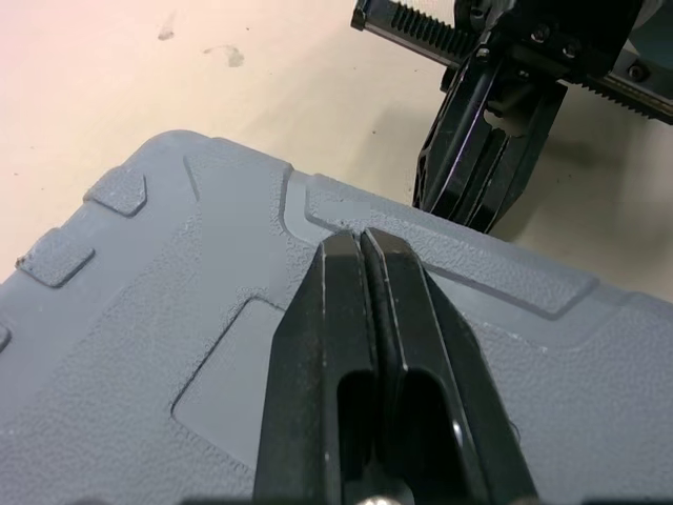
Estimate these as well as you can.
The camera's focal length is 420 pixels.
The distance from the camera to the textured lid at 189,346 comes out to 9 centimetres.
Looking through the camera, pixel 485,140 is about 14 centimetres away.
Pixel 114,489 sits 7 centimetres from the camera.
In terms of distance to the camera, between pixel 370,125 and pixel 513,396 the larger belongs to pixel 370,125.
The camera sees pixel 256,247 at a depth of 11 centimetres.
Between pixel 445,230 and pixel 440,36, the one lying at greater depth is pixel 440,36.
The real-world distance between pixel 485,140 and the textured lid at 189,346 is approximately 11 centimetres.
